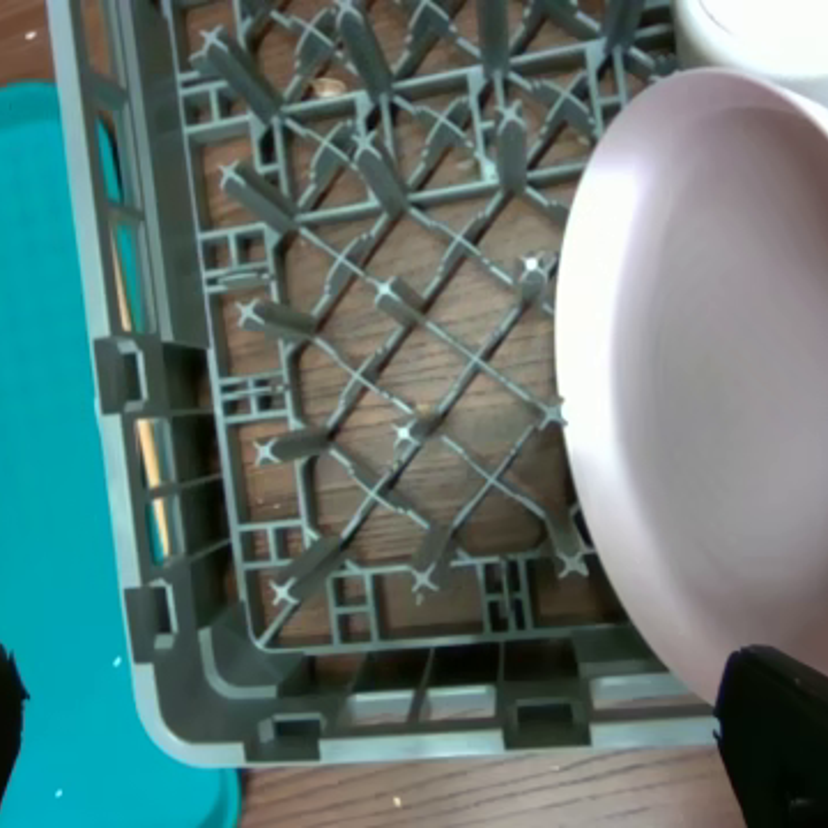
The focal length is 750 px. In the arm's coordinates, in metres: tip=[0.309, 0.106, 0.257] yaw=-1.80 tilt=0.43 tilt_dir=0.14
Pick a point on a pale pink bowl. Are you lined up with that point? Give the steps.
Pale pink bowl: pixel (776, 394)
Going straight down, the gripper lands at: (463, 471)
Error right in the image ≈ 0.095 m
Error up in the image ≈ 0.038 m
Image right, in the arm's axes = (cos(yaw), sin(yaw)) = (cos(-1.80), sin(-1.80)) = (-0.227, -0.974)
Image up, in the arm's axes = (-sin(yaw), cos(yaw)) = (0.974, -0.227)
Move = error right * image right + error up * image up = 0.095 * (-0.227, -0.974) + 0.038 * (0.974, -0.227) = (0.015, -0.101) m
Target = tip + move = (0.309, 0.106) + (0.015, -0.101) = (0.324, 0.005) m
Length of the move = sqrt(0.015^2 + (-0.101)^2) = 0.102 m
Lined up (within 0.02 m)? 0.102 >= 0.02, so no
